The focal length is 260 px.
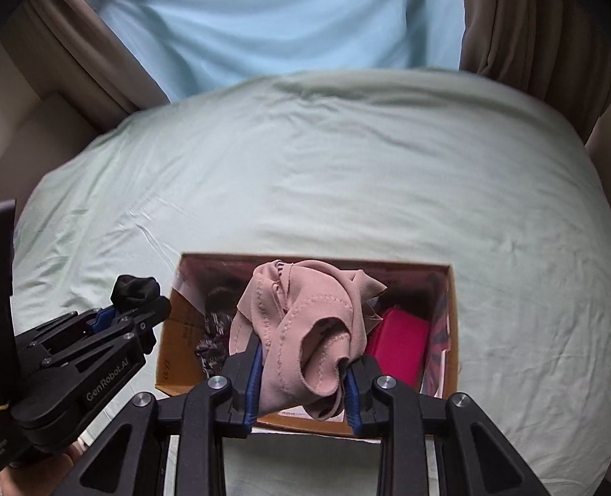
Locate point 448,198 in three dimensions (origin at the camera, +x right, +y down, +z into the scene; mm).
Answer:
(224, -81, 346)

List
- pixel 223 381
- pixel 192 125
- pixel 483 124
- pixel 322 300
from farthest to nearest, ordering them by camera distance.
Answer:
pixel 192 125
pixel 483 124
pixel 322 300
pixel 223 381

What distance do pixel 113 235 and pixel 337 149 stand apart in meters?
0.530

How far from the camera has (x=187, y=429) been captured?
0.170 feet

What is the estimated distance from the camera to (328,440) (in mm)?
238

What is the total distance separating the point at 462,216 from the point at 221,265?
0.345 m

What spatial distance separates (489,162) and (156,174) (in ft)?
2.356

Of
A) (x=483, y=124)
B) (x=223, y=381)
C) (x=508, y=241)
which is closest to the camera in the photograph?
(x=223, y=381)

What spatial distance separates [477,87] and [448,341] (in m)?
0.592

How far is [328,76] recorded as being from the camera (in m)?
0.506

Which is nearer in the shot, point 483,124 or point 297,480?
point 297,480

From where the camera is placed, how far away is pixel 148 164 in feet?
1.826

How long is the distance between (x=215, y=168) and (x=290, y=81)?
0.305 m

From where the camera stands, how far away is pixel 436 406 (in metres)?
0.067

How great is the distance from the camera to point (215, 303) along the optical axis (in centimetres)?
30.4

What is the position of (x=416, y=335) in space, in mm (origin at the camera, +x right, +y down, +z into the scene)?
(121, 92, 243)

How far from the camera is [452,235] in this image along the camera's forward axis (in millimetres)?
321

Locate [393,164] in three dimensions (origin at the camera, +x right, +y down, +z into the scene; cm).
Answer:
(14.7, -14.3, 39.3)

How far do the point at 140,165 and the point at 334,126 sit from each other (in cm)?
52.1

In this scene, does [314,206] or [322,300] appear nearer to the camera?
[322,300]

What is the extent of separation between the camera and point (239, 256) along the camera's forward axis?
266mm

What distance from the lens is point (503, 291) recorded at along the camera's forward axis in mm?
269

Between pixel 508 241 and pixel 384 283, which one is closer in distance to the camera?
pixel 384 283
